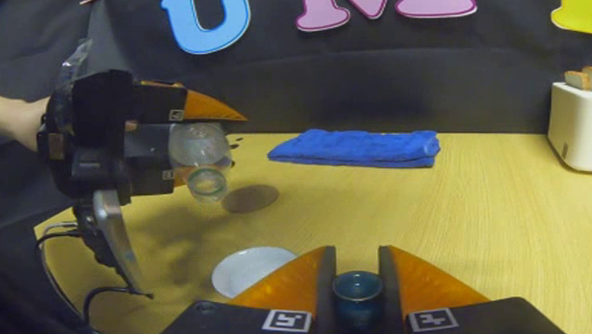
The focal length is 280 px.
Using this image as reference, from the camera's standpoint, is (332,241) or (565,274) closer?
(565,274)

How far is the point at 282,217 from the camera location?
16.16 inches

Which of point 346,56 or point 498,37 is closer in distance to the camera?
point 498,37

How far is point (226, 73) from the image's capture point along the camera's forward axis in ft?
2.390

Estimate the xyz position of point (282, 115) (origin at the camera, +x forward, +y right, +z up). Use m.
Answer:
(0.750, -0.041, 0.159)

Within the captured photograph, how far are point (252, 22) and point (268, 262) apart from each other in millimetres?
617

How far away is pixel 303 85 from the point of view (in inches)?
25.95

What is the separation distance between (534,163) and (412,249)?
32.8 cm

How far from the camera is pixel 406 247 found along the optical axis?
28.8cm

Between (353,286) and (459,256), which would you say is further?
(459,256)

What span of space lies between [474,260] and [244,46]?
711mm

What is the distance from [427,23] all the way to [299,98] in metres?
0.374

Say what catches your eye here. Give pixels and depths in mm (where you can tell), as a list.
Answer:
- brown round coaster (250, 197): 487 mm
- folded blue towel (353, 147): 574 mm
- white teacup (251, 268): 262 mm
- bottle (200, 154)
- dark blue teacup lid (358, 297): 98 mm
- round wooden table (535, 228): 234 mm

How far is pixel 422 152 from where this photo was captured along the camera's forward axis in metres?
0.461

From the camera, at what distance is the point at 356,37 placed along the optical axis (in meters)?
0.524

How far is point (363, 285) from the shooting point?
0.105 meters

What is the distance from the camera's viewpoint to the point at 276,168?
0.590 meters

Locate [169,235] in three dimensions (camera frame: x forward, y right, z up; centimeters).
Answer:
(41.2, -21.3, -12.8)
